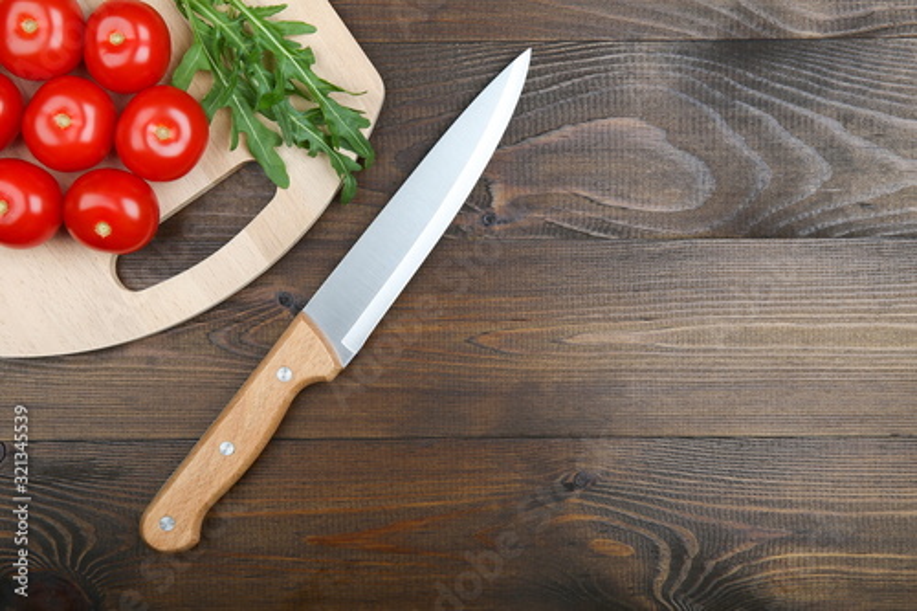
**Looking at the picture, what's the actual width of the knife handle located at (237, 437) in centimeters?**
approximately 2.6cm

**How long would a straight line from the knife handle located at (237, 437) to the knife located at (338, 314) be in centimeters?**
approximately 7.5cm

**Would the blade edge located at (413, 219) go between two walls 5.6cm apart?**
yes

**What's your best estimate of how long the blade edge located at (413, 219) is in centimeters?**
approximately 16.8cm

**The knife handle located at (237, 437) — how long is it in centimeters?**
approximately 12.9cm

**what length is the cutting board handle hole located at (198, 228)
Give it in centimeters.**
approximately 8.7cm

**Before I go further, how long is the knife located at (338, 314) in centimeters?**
approximately 29.6cm

